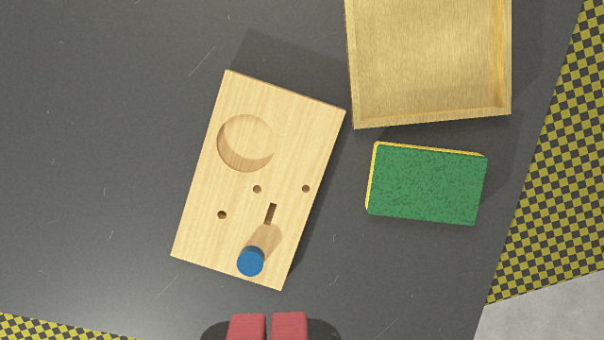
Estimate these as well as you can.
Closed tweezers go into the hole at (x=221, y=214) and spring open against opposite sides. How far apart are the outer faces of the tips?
0.01 meters

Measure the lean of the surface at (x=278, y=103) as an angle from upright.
90 degrees

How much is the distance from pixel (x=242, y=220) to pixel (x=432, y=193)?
0.18 meters

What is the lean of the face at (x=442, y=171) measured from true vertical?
90 degrees

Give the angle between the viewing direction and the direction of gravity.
13 degrees

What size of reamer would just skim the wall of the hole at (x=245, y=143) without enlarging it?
0.05 meters

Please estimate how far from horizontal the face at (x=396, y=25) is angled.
0 degrees

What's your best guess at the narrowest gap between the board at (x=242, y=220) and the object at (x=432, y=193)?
0.04 meters

